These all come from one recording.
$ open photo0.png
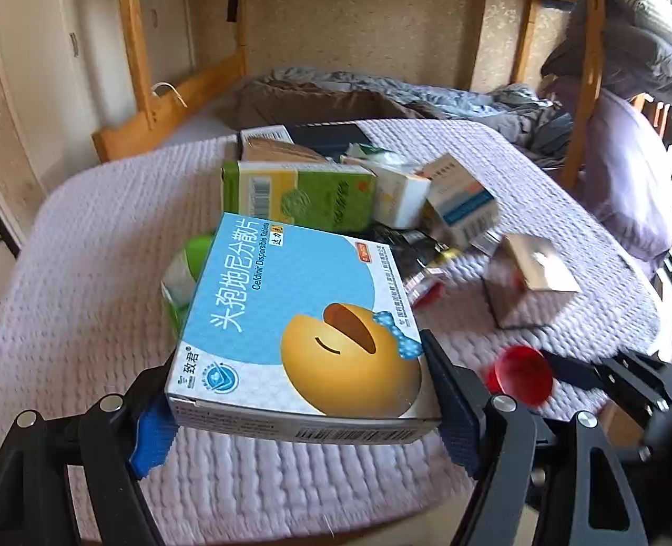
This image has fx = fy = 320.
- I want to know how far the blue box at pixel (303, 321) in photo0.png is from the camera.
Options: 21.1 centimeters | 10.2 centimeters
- 10.2 centimeters
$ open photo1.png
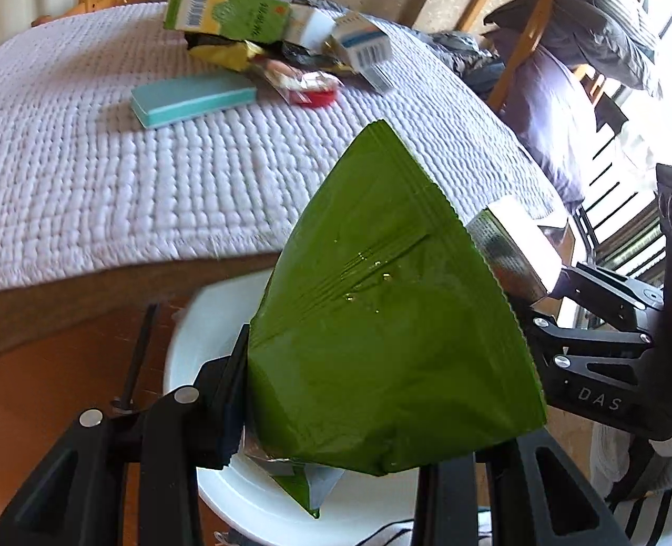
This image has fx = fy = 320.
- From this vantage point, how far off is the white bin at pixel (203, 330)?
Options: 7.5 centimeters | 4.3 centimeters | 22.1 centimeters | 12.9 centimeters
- 22.1 centimeters
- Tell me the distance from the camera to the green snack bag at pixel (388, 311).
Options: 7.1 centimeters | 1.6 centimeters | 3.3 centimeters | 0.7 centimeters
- 7.1 centimeters
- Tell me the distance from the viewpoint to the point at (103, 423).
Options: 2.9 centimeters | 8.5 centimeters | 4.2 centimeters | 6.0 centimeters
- 6.0 centimeters
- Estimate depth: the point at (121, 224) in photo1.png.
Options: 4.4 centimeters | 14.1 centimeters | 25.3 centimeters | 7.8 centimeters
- 14.1 centimeters
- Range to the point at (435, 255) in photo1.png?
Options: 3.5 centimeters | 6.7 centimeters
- 6.7 centimeters
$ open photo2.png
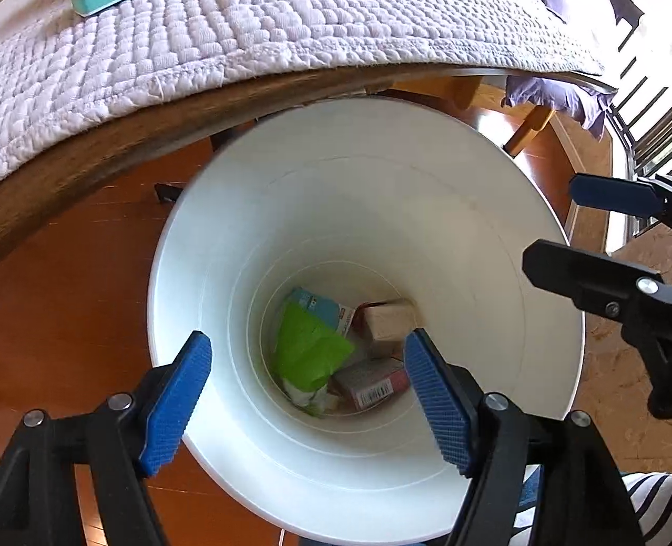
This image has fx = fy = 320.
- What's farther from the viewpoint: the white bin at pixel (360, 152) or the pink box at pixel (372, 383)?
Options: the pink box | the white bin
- the pink box
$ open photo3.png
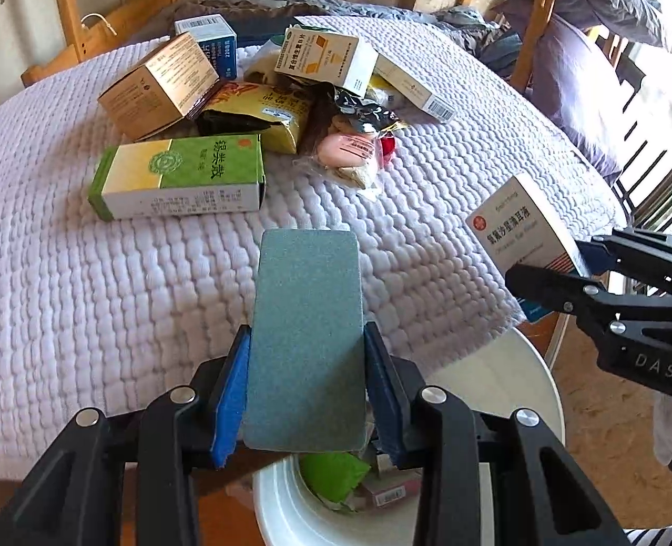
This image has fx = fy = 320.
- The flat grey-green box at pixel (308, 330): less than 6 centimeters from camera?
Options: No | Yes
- No
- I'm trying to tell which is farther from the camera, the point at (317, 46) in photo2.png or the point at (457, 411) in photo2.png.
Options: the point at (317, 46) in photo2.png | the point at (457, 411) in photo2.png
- the point at (317, 46) in photo2.png
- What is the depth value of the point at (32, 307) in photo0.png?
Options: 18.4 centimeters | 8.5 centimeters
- 18.4 centimeters
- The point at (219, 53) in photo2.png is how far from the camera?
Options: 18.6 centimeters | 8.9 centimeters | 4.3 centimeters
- 8.9 centimeters
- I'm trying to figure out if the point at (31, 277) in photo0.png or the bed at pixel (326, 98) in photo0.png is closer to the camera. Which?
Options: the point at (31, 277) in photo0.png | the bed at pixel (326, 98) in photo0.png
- the point at (31, 277) in photo0.png
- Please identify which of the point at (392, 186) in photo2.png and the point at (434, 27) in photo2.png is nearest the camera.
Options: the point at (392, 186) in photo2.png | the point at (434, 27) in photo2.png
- the point at (434, 27) in photo2.png
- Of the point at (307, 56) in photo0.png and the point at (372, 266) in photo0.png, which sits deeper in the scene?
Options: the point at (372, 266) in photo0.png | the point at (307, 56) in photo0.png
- the point at (307, 56) in photo0.png
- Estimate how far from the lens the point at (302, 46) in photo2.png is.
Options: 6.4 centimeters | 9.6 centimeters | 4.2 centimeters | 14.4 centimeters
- 9.6 centimeters
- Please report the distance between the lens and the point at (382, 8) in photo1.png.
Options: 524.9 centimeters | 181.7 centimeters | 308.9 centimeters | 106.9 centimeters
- 181.7 centimeters
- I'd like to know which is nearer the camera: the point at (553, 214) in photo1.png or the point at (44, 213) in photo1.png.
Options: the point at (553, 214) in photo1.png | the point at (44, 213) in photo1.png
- the point at (44, 213) in photo1.png
